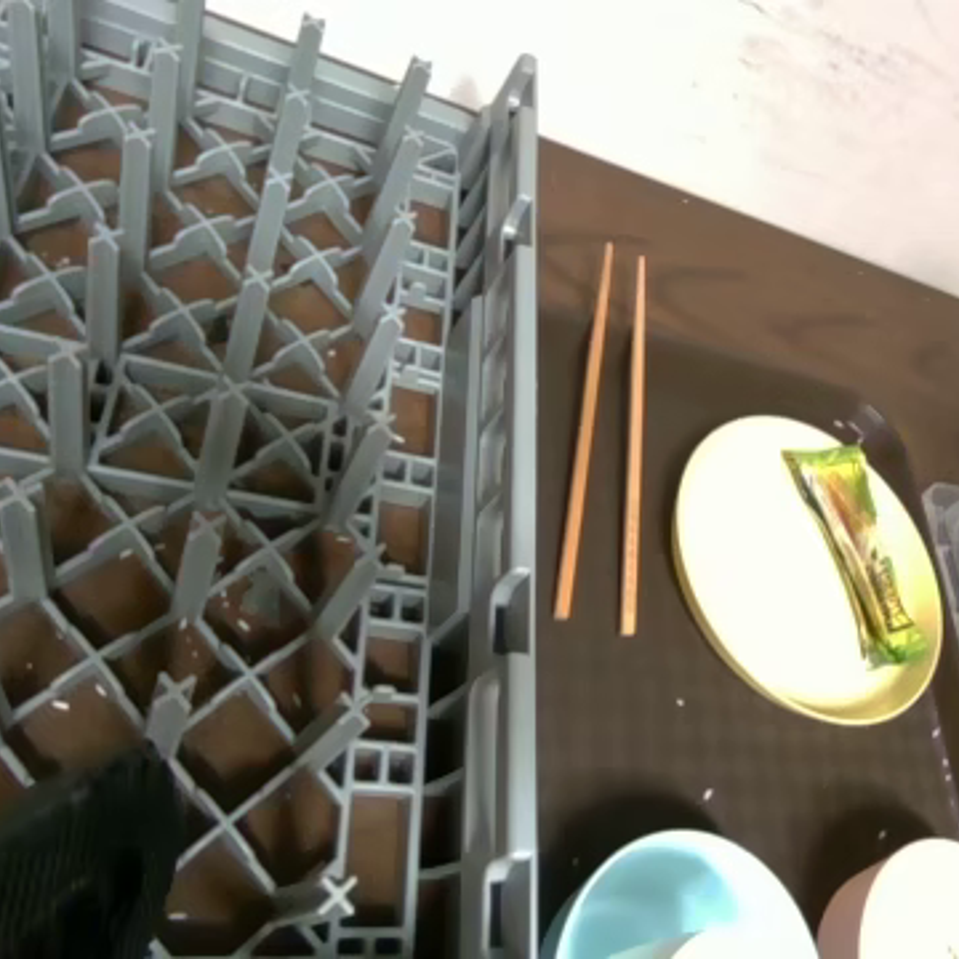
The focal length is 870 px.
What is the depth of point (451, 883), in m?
0.314
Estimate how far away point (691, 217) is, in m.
0.621
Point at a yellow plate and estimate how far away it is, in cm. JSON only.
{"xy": [755, 560], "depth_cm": 48.9}
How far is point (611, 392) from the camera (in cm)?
50.5
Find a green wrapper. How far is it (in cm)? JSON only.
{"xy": [829, 470], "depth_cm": 51.8}
